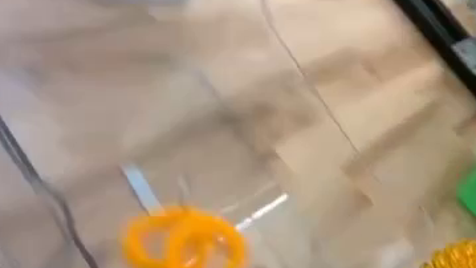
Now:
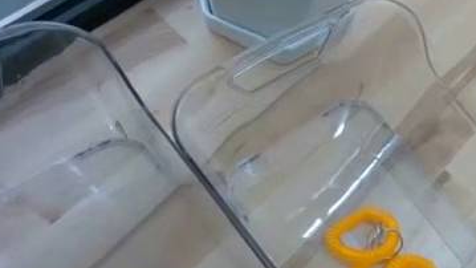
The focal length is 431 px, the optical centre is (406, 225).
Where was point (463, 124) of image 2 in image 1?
[301, 116]
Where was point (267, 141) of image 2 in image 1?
[57, 63]
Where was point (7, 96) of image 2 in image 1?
out of view
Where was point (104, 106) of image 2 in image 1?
out of view
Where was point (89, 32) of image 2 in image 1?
out of view
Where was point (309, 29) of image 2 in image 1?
out of view
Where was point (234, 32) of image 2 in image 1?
out of view
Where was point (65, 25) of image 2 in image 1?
out of view
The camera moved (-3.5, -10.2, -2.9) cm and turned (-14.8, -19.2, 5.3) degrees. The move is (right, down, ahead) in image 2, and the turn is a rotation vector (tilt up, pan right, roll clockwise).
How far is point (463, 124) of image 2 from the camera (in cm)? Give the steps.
In image 1: (301, 116)
Lens distortion: small
Corrected for the turn = (301, 116) rotated by (14.8, 19.2, -5.3) degrees = (429, -5)
Shift in y = -5 - 124 = -129 px
Pixels from centre = -5 - 225 = -230 px
Depth = (focal length · move down - pixels from centre · move ahead) / shift = (431 · (-10.2) - (-230) · (-2.9)) / (-129) = (-4396.2 - 667) / (-129) = -5063.2 / (-129) = 39.2 cm
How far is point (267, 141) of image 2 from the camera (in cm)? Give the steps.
In image 1: (57, 63)
Lens distortion: too large to triangulate
Depth by eye ≈ 34.2 cm
